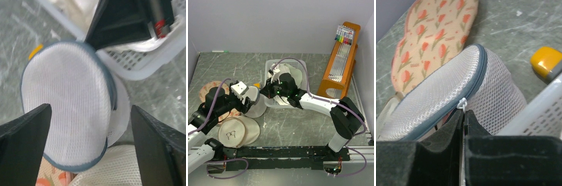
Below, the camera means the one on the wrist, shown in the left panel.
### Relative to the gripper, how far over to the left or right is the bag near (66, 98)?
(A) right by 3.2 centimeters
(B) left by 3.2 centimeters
B

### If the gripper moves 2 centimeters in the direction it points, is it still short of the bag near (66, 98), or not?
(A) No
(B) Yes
B

